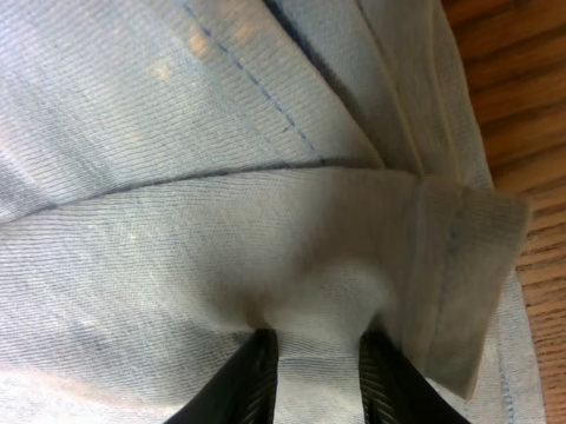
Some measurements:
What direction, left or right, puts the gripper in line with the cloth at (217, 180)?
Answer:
My answer: left.
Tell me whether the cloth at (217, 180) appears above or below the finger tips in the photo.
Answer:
The cloth at (217, 180) appears above the finger tips in the photo.
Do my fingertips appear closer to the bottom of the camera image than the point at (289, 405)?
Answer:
No.
